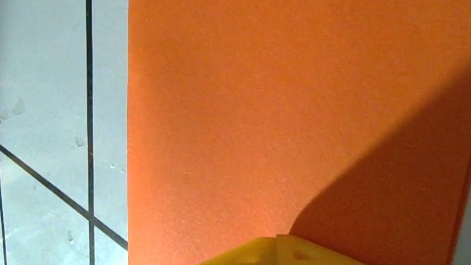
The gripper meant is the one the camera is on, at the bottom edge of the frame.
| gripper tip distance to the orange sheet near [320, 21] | 5.6 cm. |
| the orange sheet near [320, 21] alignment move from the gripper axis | Right: 0.8 cm, up: 5.4 cm. |
